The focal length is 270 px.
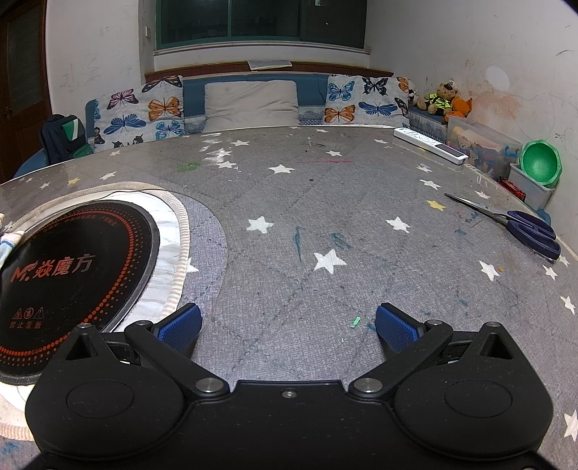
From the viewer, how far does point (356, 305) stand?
16.3 cm

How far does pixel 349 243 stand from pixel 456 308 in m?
0.098

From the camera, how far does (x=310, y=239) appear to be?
215mm

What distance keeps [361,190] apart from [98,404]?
29.0 centimetres

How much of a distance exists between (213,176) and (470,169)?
0.425 m

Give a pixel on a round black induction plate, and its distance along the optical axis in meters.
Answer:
(68, 275), 0.172 meters

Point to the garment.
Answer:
(7, 240)

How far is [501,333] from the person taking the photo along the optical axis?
6.8cm

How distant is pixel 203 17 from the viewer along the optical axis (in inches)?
68.16

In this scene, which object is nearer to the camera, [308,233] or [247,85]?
[308,233]

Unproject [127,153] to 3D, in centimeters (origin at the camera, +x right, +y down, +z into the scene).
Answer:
(-27.8, -14.9, 38.1)

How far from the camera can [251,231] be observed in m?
0.222

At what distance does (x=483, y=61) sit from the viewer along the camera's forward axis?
1079 millimetres

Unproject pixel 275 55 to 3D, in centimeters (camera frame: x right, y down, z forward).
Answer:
(-14.3, -169.1, 203.8)

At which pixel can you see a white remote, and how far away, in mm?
(429, 145), 431 mm

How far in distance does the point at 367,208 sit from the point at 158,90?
1625 mm

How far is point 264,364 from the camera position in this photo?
0.430 ft

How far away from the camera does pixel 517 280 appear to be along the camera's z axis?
0.179 meters

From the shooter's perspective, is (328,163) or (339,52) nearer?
(328,163)

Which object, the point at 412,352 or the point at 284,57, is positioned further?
the point at 284,57
